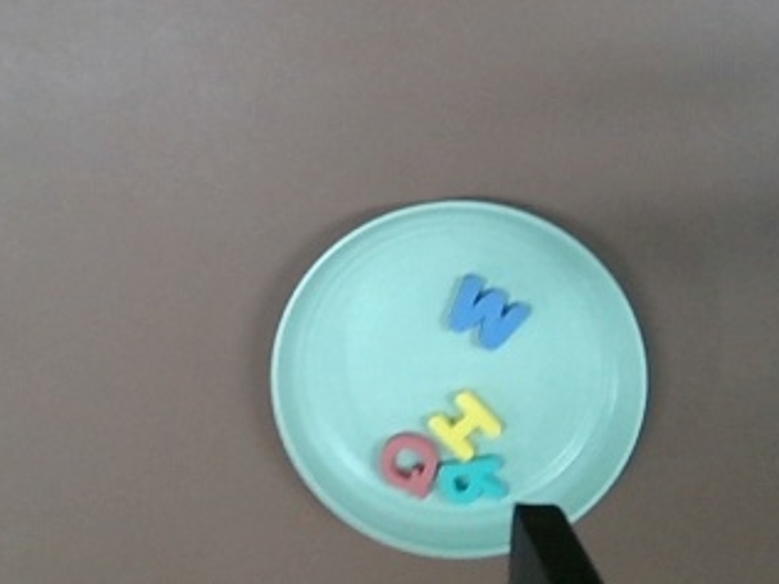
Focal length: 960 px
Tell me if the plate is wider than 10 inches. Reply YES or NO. NO
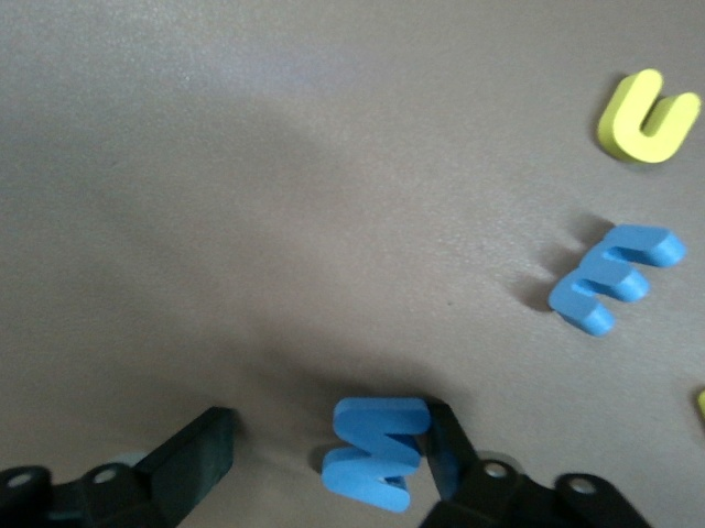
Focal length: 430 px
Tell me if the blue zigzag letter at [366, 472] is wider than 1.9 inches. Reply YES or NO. NO
